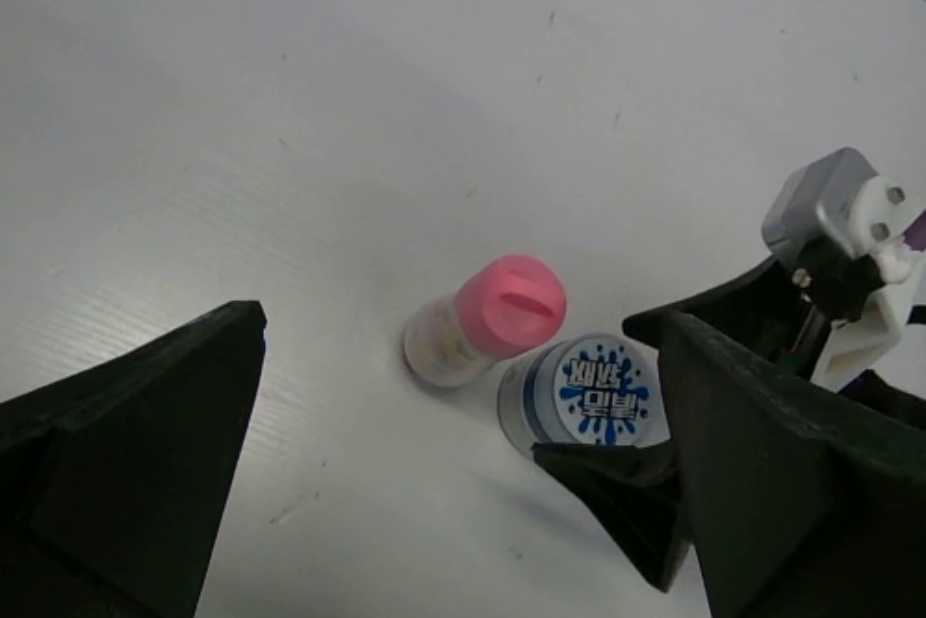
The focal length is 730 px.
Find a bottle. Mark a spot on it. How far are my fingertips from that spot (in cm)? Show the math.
Where the fingertips would meet: pixel (456, 325), depth ≈ 14.9 cm
Bottle: pixel (509, 310), depth ≈ 30.6 cm
Ahead = object depth - fingertip depth = 30.6 - 14.9 = 15.7 cm
Right of the fingertips ≈ 1.6 cm
Down from the fingertips ≈ 1.1 cm
Total distance = sqrt(ahead^2 + right^2 + down^2) = sqrt(15.7^2 + 1.6^2 + 1.1^2) = 15.8 cm
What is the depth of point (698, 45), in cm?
57.5
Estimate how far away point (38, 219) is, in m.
0.363
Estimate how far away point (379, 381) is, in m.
0.402
